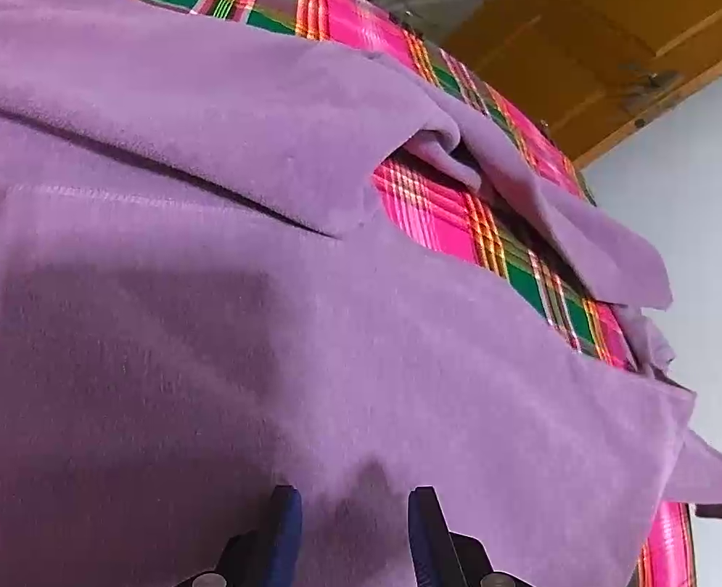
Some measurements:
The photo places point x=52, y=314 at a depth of 10cm.
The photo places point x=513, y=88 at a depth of 126cm.
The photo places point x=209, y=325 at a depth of 13cm.
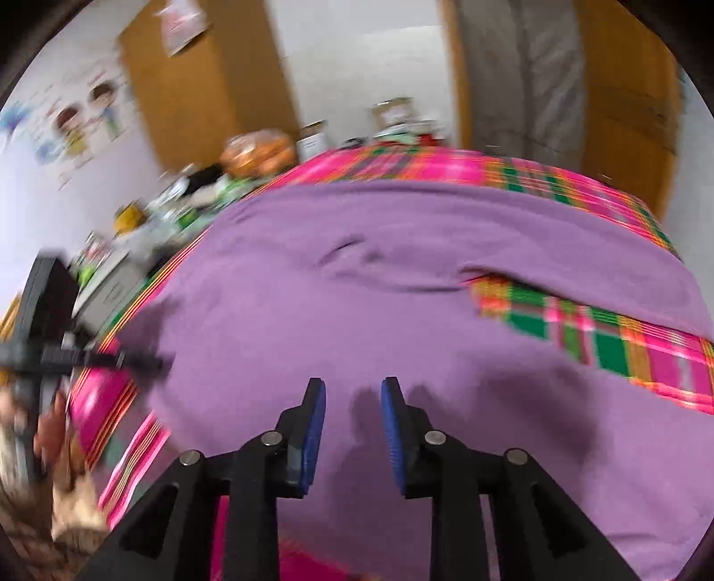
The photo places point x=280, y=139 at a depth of 94cm.
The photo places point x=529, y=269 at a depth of 18cm.
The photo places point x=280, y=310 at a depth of 22cm.
